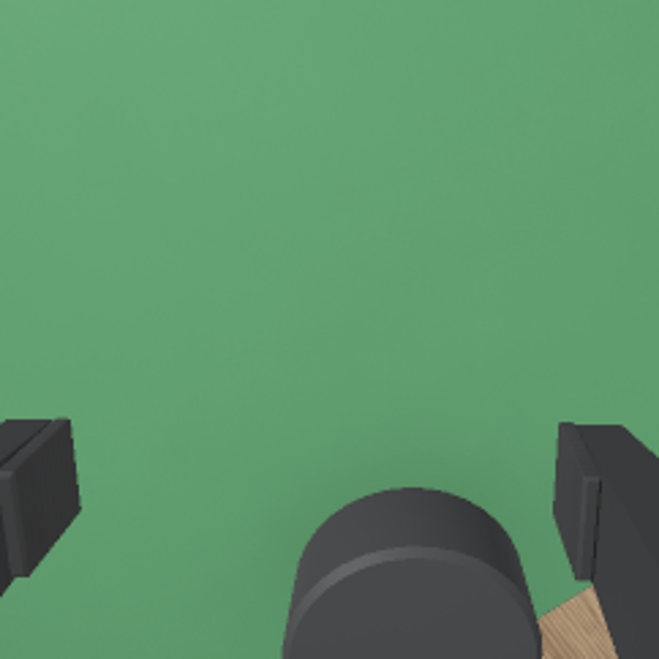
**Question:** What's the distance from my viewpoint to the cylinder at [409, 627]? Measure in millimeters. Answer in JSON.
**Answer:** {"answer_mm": 129}

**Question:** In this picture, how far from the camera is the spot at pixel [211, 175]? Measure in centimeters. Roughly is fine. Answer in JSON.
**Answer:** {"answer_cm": 13}

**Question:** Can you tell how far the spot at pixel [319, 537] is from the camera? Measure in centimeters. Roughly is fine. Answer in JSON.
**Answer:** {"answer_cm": 14}

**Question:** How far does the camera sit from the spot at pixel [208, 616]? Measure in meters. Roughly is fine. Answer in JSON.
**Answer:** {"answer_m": 0.16}

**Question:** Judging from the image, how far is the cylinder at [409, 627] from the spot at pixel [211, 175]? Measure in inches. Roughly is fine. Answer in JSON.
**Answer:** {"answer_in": 4}

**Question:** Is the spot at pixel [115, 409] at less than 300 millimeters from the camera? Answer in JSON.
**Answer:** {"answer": true}

